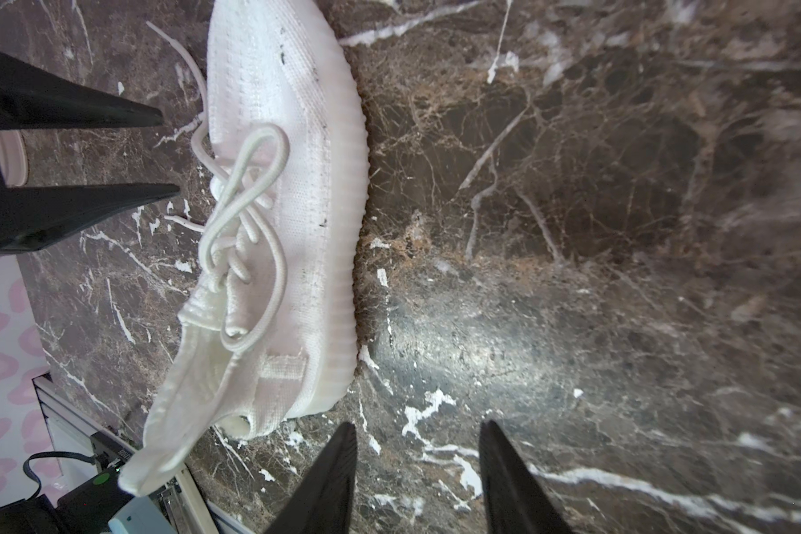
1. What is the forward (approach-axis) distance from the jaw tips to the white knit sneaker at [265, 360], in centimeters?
6.1 centimeters.
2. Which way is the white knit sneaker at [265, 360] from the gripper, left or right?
Left.
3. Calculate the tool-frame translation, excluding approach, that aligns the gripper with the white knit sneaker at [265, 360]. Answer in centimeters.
7.9 centimeters left, 2.5 centimeters down.
